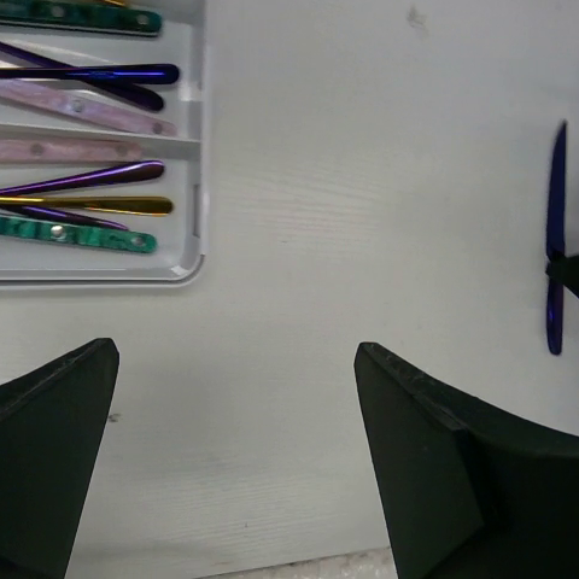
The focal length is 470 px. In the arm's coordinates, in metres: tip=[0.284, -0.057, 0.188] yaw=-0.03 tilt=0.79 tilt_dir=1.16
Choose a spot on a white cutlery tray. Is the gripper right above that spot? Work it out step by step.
White cutlery tray: at (198, 182)
Going straight down, the gripper lands at: (154, 285)
Gap right in the picture: about 0.029 m
Gap up in the picture: about 0.065 m
Picture right, in the arm's axes = (cos(yaw), sin(yaw)) = (cos(-0.03), sin(-0.03)) = (1.000, -0.030)
Picture up, in the arm's axes = (-sin(yaw), cos(yaw)) = (0.030, 1.000)
Move = gap right * picture right + gap up * picture up = 0.029 * (1.000, -0.030) + 0.065 * (0.030, 1.000) = (0.031, 0.064) m
Target = tip + move = (0.284, -0.057) + (0.031, 0.064) = (0.315, 0.007) m
Length of the move = sqrt(0.031^2 + 0.064^2) = 0.071 m
Lined up (within 0.02 m)? 0.071 >= 0.02, so no
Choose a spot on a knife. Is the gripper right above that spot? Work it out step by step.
Knife: at (555, 241)
Going straight down, the gripper lands at: (154, 285)
Gap right in the picture: about 0.355 m
Gap up in the picture: about 0.024 m
Picture right, in the arm's axes = (cos(yaw), sin(yaw)) = (cos(-0.03), sin(-0.03)) = (1.000, -0.030)
Picture up, in the arm's axes = (-sin(yaw), cos(yaw)) = (0.030, 1.000)
Move = gap right * picture right + gap up * picture up = 0.355 * (1.000, -0.030) + 0.024 * (0.030, 1.000) = (0.356, 0.013) m
Target = tip + move = (0.284, -0.057) + (0.356, 0.013) = (0.640, -0.044) m
Length of the move = sqrt(0.356^2 + 0.013^2) = 0.356 m
Lined up (within 0.02 m)? 0.356 >= 0.02, so no
